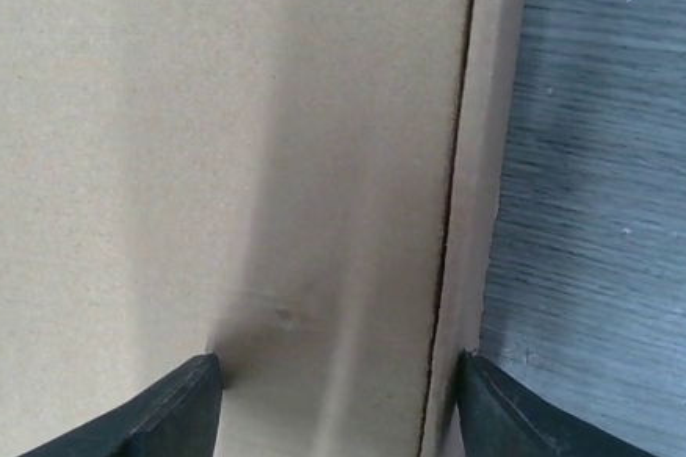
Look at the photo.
depth reading for the cardboard @ [157, 135]: 14 centimetres
the cardboard @ [157, 135] offset left or right: Left: 4 centimetres
